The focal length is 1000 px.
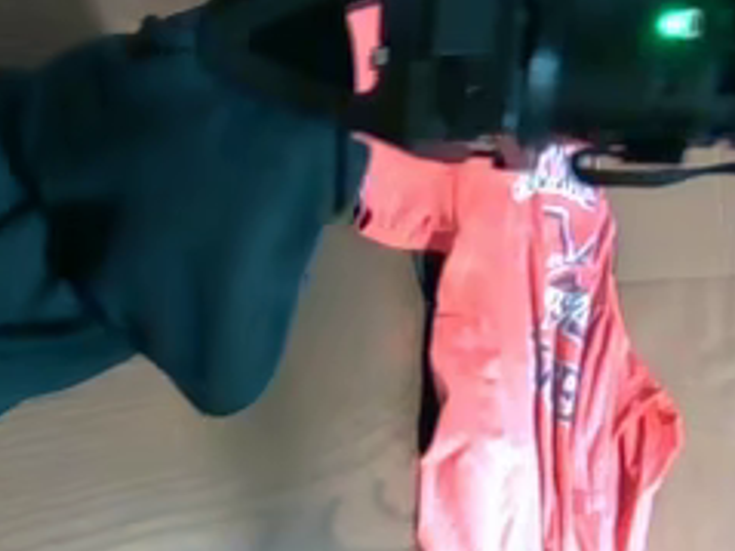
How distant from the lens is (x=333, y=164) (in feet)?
1.16

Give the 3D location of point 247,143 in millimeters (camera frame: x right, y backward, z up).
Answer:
(-39, -323, 42)

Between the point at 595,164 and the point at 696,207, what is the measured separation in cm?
69.9

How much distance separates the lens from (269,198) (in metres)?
0.34

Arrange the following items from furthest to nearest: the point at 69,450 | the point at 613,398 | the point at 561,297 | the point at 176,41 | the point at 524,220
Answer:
the point at 613,398
the point at 561,297
the point at 524,220
the point at 69,450
the point at 176,41

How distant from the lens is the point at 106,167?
34.0cm

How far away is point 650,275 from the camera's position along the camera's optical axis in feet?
3.28

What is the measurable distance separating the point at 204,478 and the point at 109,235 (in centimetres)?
20.2

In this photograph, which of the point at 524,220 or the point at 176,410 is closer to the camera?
the point at 176,410

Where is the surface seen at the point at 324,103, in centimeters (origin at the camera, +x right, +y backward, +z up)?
(-1.4, -30.3, 5.1)

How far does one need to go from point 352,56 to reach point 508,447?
54.0 cm

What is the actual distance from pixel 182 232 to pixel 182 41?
0.206ft

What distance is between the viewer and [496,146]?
11.39 inches

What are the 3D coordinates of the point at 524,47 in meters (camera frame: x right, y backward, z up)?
(0.040, -0.276, 0.059)

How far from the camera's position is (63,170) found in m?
0.35

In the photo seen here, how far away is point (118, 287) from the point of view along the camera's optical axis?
13.94 inches

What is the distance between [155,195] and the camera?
331mm

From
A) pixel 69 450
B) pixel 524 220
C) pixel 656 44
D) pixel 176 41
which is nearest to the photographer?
pixel 656 44

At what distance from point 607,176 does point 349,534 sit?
0.40m

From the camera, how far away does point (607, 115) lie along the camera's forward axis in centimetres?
28.2

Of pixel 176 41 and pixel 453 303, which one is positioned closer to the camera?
pixel 176 41

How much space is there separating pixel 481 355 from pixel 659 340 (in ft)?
0.96
